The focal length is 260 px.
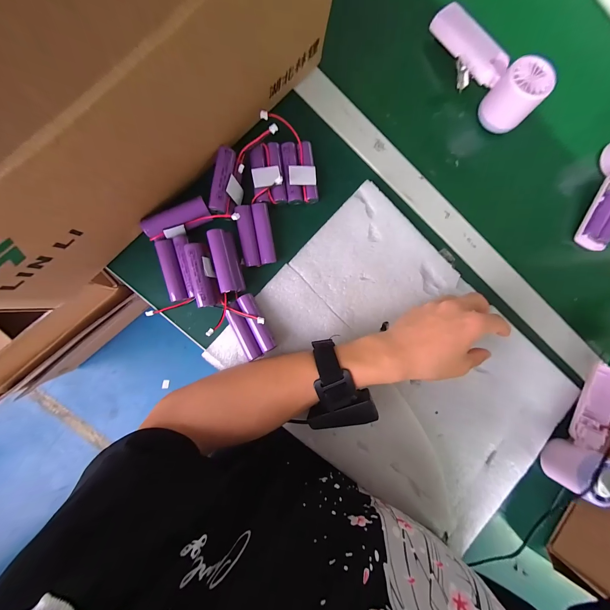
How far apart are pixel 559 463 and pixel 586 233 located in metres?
0.307

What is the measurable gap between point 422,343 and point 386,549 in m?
0.174

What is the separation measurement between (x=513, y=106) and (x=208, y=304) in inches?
16.71

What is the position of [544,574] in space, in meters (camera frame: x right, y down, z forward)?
(0.308, 0.346, 0.336)

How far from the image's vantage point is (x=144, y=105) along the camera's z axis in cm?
17.5

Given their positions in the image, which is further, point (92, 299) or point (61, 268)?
point (92, 299)

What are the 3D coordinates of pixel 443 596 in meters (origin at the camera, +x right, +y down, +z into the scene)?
(0.102, 0.216, 0.193)

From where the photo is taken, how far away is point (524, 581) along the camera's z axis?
0.341m

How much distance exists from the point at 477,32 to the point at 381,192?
0.235 metres

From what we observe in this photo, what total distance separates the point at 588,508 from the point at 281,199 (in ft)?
1.825

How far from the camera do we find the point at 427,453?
30.7 cm

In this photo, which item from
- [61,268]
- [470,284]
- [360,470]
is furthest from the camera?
[470,284]

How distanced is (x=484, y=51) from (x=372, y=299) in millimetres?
337

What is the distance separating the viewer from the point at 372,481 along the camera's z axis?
30.4 centimetres

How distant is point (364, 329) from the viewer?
0.314 meters

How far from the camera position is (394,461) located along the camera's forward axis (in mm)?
306

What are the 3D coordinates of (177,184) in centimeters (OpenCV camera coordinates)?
(-13.4, -12.8, 27.6)

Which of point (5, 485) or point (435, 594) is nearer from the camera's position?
point (435, 594)

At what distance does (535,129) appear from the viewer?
1.204 feet

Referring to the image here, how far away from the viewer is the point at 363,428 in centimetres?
31.0

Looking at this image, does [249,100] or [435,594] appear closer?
[435,594]

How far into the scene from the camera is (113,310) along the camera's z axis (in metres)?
0.684

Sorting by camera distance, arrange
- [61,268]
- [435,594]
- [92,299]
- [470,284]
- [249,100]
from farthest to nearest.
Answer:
1. [92,299]
2. [470,284]
3. [249,100]
4. [61,268]
5. [435,594]
